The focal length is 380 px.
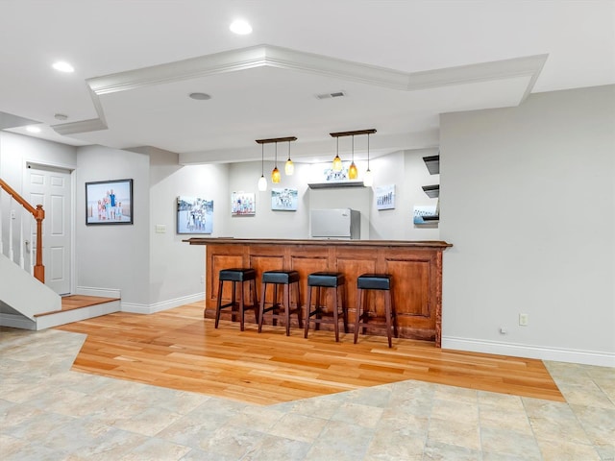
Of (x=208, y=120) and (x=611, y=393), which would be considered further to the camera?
(x=208, y=120)

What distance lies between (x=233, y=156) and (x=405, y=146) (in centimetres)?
257

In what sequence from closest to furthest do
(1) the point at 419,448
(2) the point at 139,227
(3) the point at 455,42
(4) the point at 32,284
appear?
(1) the point at 419,448 < (3) the point at 455,42 < (4) the point at 32,284 < (2) the point at 139,227

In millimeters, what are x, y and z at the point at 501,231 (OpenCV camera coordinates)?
(1904, 14, 3773)

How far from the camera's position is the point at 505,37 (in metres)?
2.62

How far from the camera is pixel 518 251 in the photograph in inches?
146

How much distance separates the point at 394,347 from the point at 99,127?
4.28 metres

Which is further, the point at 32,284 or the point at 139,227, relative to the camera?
the point at 139,227

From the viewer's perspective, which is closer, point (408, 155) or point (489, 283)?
point (489, 283)

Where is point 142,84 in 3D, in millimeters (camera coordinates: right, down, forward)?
(-1418, -1253, 3303)

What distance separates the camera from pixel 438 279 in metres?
4.00

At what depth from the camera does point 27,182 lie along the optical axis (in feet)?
18.0

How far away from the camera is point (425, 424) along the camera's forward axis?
2.40 m

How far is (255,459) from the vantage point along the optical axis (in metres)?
2.03

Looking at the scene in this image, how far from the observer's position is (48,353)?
3.74m

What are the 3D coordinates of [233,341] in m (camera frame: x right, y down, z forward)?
(-0.80, 1.21, 4.18)

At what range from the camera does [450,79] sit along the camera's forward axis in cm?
317

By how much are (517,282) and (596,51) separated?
2.04m

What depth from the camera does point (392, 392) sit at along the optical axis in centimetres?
287

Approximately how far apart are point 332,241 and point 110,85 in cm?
266

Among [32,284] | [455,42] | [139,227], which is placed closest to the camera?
[455,42]

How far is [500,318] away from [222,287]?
10.5 feet

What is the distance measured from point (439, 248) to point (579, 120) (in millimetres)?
1711
